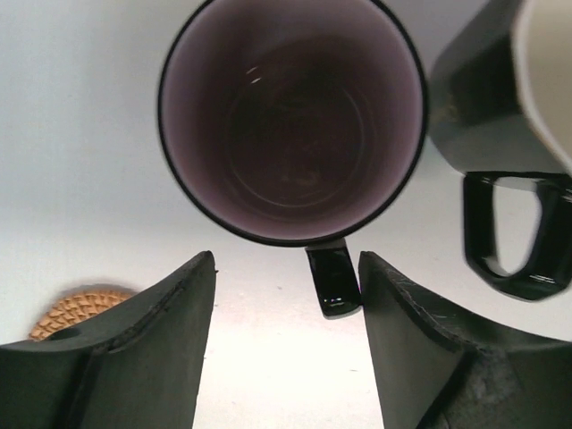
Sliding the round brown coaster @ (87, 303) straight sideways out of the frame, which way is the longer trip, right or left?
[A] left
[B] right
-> [B]
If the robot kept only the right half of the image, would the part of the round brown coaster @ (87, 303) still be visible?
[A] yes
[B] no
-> [B]
